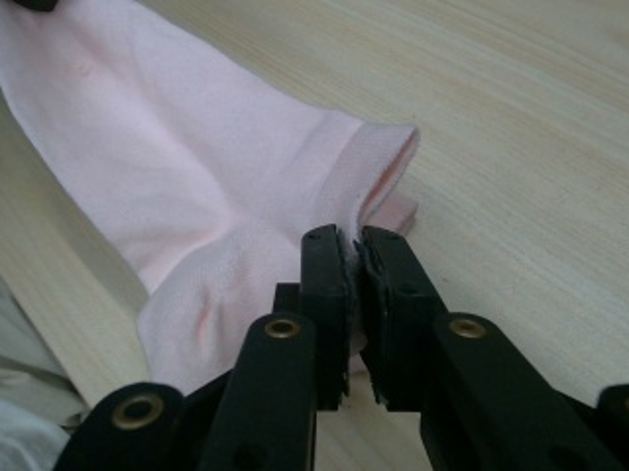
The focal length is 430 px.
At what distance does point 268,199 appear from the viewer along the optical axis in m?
0.133

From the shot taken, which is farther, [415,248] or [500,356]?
[415,248]

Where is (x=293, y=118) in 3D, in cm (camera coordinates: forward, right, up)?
(14.2, -0.7, 3.9)

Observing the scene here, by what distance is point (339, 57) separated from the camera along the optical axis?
0.194 metres

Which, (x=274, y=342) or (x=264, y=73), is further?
(x=264, y=73)

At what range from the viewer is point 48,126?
0.167 meters

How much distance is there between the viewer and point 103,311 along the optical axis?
0.533 ft

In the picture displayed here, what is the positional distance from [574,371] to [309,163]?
0.333ft

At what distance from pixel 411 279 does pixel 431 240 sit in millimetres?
76

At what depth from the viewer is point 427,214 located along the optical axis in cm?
15.6

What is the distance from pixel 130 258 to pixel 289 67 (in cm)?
11.2

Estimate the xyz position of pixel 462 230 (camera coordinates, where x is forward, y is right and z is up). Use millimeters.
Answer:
(151, 52, 2)

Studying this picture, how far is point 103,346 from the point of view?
0.515 feet

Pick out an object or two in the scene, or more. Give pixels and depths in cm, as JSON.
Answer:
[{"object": "sock", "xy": [162, 167], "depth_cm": 15.7}]

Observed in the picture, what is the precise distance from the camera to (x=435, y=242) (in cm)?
15.1

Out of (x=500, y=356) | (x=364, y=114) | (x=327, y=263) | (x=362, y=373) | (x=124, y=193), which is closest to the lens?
(x=500, y=356)

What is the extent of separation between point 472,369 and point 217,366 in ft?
0.206

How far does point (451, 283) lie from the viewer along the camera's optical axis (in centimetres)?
14.5
